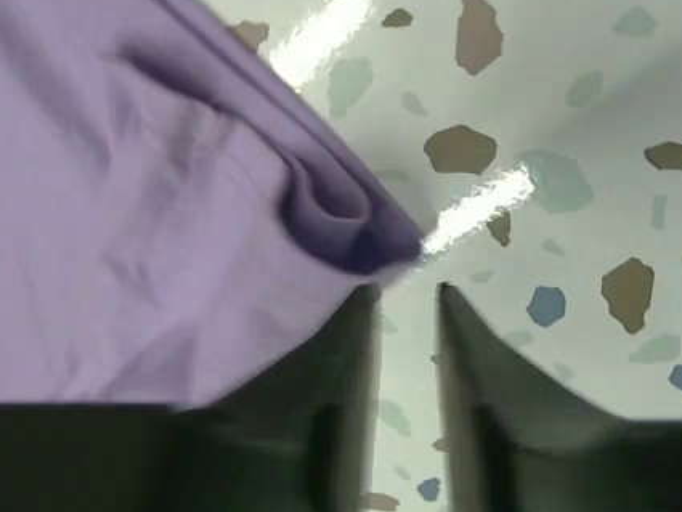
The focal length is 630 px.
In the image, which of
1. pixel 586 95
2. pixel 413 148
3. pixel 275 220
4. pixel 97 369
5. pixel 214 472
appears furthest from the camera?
pixel 97 369

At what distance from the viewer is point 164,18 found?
195 mm

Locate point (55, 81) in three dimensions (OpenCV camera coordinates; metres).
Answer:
(-0.098, -0.060, 0.224)

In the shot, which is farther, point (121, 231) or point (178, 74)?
point (121, 231)

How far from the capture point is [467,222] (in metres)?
0.192

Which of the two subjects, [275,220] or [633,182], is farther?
[275,220]

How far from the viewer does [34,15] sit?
21.5 centimetres

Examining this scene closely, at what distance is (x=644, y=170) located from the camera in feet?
0.530

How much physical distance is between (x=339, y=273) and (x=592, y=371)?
0.090 metres

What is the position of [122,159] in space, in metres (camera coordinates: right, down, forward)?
(-0.076, -0.034, 0.228)

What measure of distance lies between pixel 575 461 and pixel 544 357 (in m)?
0.185

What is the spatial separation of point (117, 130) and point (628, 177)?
0.544 ft

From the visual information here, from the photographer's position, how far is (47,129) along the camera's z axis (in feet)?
0.778

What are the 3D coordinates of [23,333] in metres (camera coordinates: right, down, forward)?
(-0.145, 0.035, 0.308)

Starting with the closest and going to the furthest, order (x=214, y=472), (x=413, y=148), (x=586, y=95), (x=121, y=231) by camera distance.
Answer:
(x=214, y=472) → (x=586, y=95) → (x=413, y=148) → (x=121, y=231)

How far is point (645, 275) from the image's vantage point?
6.96 inches

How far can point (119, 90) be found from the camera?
21.3 cm

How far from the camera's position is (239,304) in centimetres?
23.7

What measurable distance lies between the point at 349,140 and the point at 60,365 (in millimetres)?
193

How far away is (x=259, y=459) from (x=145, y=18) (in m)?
0.185

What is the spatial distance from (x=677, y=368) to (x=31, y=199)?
24.4 cm

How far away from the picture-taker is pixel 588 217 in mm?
175

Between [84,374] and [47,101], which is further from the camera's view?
[84,374]
